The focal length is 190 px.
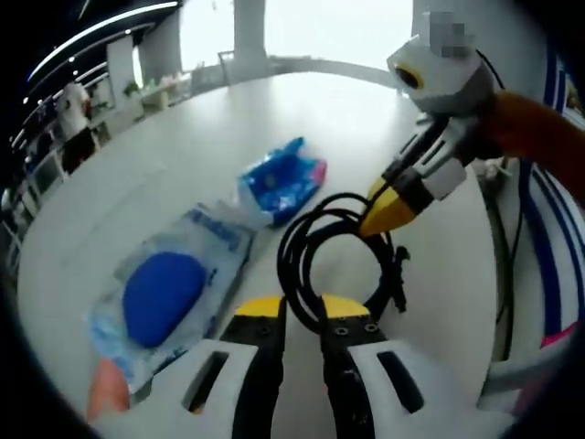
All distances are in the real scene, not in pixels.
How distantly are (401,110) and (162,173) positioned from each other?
848mm

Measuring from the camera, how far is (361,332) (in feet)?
0.221

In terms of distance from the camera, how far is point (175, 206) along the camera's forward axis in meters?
0.227

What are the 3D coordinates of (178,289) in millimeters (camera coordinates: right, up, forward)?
(-109, -67, 140)

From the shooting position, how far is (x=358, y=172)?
29.0cm

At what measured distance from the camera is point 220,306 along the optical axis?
13.8 centimetres

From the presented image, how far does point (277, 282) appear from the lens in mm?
167

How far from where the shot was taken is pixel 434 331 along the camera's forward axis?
127 millimetres

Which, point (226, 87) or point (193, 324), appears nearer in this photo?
point (193, 324)

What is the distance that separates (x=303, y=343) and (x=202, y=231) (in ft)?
0.474

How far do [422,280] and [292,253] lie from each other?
144mm

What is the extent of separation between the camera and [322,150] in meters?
0.332

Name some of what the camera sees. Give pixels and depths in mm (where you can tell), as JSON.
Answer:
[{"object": "blue wipes pack", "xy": [283, 178], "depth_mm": 249}, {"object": "white table", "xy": [347, 119], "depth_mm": 466}, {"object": "coiled black cable", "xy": [315, 240]}]

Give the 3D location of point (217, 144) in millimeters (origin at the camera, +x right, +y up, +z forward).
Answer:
(-168, 142, 348)

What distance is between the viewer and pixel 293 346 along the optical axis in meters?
0.128

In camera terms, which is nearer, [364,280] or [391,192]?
[391,192]

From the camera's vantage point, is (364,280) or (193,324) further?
(364,280)

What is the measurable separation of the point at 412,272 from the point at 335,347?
6.12 inches
